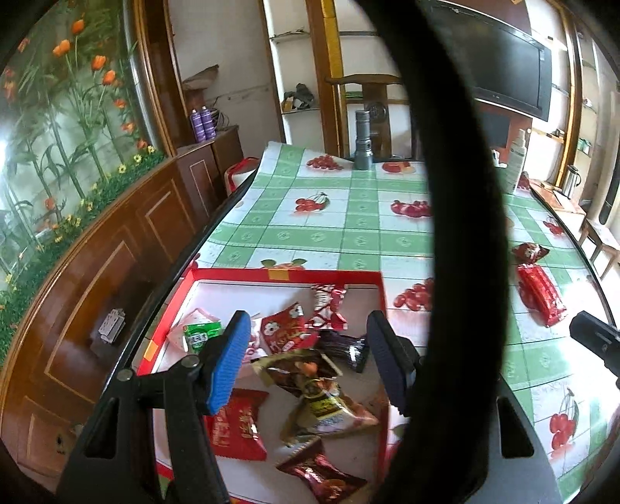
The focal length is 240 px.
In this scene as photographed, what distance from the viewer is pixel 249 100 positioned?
4.441 ft

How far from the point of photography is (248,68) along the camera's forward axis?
119.0cm

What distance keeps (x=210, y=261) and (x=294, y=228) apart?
14.9 cm

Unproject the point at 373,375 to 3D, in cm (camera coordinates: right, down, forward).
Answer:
(6.3, 11.3, 20.0)

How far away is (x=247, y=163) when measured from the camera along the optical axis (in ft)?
4.318

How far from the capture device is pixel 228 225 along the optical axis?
43.1 centimetres

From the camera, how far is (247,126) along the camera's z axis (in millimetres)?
1488

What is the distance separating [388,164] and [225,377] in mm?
626

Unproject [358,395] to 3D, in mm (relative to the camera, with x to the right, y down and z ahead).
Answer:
(46, 125, 185)

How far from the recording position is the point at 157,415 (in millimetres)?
177

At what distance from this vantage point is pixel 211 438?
0.494ft

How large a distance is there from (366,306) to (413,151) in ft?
3.476

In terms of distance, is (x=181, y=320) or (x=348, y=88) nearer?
(x=181, y=320)

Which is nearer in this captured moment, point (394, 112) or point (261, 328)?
point (261, 328)

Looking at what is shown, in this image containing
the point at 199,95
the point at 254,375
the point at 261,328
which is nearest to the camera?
the point at 254,375

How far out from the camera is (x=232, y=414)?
0.549 ft

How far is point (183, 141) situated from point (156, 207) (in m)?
0.566

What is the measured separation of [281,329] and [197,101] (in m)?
1.616

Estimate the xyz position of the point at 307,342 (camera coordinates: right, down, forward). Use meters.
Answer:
(0.000, 0.084, 0.220)

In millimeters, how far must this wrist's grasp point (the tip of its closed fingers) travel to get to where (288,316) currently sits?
128

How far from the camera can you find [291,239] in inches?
15.11

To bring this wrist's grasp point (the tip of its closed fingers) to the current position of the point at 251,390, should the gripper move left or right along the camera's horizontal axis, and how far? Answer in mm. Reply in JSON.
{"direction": "left", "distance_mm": 53}

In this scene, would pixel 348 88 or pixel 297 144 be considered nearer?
pixel 348 88

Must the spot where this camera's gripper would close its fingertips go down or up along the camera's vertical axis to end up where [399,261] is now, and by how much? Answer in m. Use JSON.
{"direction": "up", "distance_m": 0.027}

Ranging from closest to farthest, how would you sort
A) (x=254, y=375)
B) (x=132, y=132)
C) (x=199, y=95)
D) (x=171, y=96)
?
(x=254, y=375)
(x=132, y=132)
(x=171, y=96)
(x=199, y=95)

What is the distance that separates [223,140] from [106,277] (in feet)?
3.495

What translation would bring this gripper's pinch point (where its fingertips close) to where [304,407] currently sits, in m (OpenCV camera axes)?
(-0.002, 0.086, 0.033)
